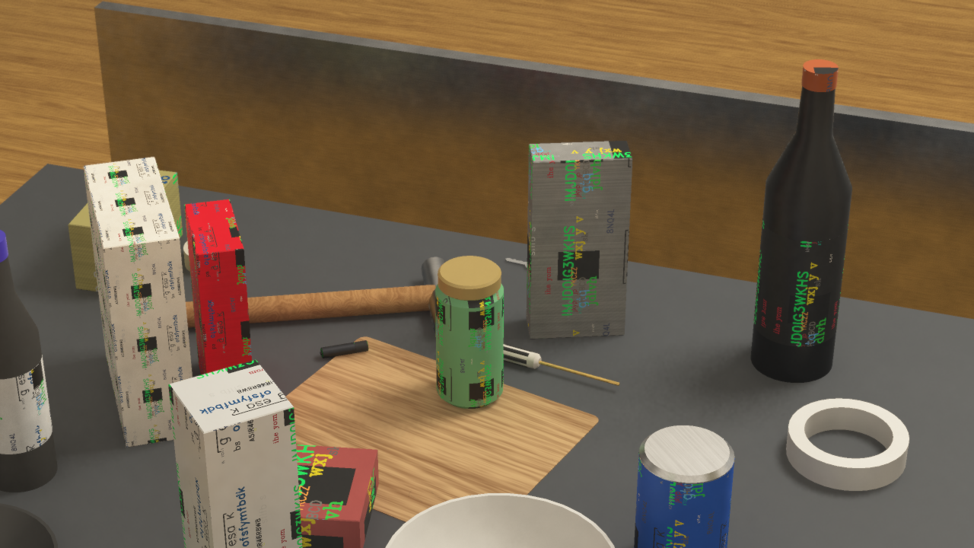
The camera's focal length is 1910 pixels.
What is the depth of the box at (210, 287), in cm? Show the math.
Actual size ≈ 4.8 cm
Endpoints: (191, 289), (246, 284)
Size in the image = √((246 - 191)² + (289 - 284)²) = 55 px
Depth = focal length × actual size / size in the image = 1910 × 4.8 / 55 = 166.7 cm
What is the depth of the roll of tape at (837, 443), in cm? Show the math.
Actual size ≈ 10.1 cm
Endpoints: (787, 436), (906, 453)
Size in the image = √((906 - 787)² + (453 - 436)²) = 120 px
Depth = focal length × actual size / size in the image = 1910 × 10.1 / 120 = 160.8 cm
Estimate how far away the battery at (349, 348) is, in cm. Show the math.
Actual size ≈ 4.5 cm
Endpoints: (320, 353), (368, 345)
Size in the image = √((368 - 320)² + (353 - 345)²) = 49 px
Depth = focal length × actual size / size in the image = 1910 × 4.5 / 49 = 175.4 cm
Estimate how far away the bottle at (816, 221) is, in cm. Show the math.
Actual size ≈ 7.5 cm
Endpoints: (762, 217), (848, 224)
Size in the image = √((848 - 762)² + (224 - 217)²) = 86 px
Depth = focal length × actual size / size in the image = 1910 × 7.5 / 86 = 166.6 cm
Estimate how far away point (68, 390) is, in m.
1.745
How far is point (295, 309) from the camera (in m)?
1.833
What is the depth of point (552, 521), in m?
1.517
